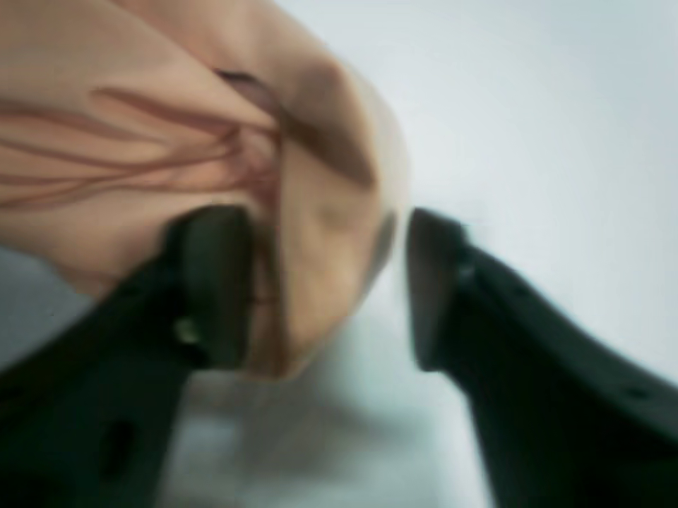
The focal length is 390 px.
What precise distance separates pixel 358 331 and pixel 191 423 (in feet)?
0.23

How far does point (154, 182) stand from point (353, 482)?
12.8 cm

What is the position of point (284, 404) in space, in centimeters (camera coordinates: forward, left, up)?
(14.4, 2.1, -5.6)

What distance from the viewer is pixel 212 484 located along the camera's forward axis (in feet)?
0.47

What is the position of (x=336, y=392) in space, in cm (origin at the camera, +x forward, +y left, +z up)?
(14.5, 0.1, -5.2)

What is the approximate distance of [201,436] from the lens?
14.1cm

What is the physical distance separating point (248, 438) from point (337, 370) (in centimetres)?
4.2

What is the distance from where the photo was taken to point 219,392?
0.14 metres

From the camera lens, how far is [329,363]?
14.5 centimetres

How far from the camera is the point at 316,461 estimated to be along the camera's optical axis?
5.70 inches

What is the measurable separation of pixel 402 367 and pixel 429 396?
1.5 cm

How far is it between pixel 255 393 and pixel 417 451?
6.5 cm

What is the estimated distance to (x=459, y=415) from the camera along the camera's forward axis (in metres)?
0.15

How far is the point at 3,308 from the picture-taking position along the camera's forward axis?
13.3 cm

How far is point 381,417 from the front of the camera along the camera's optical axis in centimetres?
14.6

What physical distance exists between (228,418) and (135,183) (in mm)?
89

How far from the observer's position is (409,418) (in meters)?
0.15

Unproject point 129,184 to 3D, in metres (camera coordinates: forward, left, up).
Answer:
(0.111, 0.061, 0.020)
